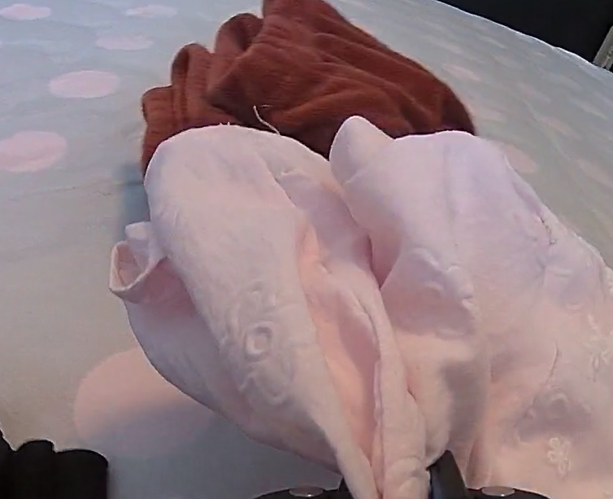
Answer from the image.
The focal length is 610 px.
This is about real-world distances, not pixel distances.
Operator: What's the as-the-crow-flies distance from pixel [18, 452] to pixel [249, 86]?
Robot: I get 22.9 cm.
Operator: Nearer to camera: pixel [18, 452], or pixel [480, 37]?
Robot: It's pixel [18, 452].
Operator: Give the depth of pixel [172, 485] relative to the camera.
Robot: It's 26.7 cm away.
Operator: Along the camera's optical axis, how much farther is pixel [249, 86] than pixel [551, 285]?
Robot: It's 18.2 cm farther away.
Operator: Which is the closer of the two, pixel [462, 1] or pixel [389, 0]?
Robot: That's pixel [389, 0].
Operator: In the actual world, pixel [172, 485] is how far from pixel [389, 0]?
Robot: Roughly 123.1 cm.
